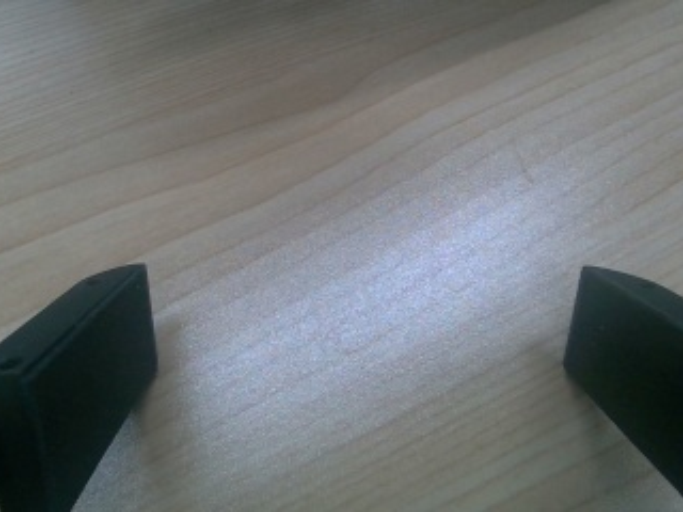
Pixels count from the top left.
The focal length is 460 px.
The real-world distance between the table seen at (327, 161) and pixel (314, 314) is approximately 54 mm.
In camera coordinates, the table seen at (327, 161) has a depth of 152 mm.
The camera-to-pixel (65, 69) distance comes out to 171 mm.
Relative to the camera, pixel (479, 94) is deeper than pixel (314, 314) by 43 mm.
